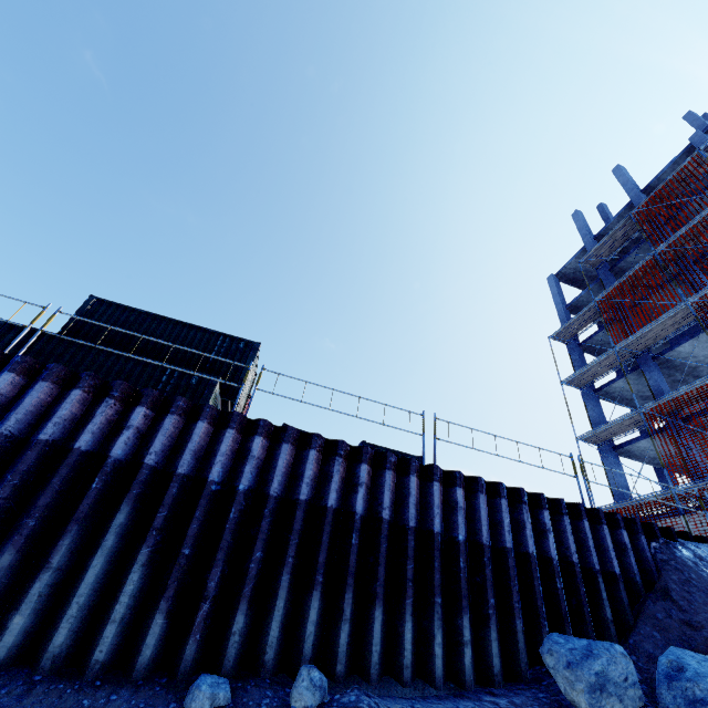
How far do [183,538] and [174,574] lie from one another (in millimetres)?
455

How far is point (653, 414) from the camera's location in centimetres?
1716

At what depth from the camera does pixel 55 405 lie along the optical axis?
5.68 m

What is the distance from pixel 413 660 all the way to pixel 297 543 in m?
2.38

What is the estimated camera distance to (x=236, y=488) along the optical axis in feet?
18.8

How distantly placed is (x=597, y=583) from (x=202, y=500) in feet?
24.4

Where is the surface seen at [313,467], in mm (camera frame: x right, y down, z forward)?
(-721, 2026, 6324)

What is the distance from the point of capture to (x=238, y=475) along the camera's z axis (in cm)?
589

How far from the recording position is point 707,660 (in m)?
4.68

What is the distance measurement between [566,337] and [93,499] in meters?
28.3

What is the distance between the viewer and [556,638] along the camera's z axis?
509 centimetres

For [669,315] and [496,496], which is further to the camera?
[669,315]

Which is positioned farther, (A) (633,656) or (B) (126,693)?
(A) (633,656)

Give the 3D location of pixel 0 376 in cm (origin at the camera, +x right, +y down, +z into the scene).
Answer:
(-556, 36, 557)

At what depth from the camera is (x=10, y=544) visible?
14.8 ft

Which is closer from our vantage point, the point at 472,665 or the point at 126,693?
the point at 126,693

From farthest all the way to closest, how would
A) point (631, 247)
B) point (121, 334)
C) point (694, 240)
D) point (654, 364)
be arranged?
point (631, 247), point (654, 364), point (694, 240), point (121, 334)

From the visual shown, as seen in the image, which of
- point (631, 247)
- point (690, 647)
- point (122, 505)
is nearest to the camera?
point (122, 505)

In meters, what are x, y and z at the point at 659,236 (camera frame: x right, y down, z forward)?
(18.48, -7.12, 21.39)

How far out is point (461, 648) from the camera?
215 inches

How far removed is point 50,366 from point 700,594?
12.3 meters

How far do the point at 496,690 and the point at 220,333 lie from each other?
1204cm

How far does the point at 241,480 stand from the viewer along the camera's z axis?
5.80 metres
